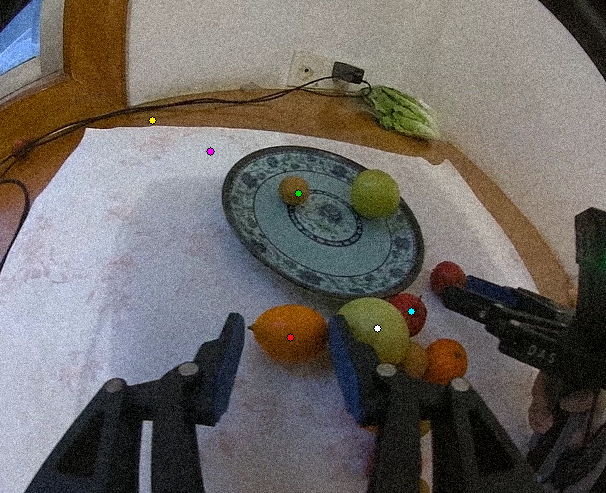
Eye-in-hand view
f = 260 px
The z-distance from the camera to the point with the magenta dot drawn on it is 24.4 cm.
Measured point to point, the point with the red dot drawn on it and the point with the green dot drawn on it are 12.0 cm apart.
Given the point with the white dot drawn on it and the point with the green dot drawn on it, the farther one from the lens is the point with the green dot drawn on it.
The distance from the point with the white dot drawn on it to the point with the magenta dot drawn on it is 23.1 cm.
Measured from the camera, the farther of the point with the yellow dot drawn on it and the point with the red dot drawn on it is the point with the yellow dot drawn on it.
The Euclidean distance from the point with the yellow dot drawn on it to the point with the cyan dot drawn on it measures 37.6 cm.
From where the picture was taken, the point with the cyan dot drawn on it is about 14.6 cm away.
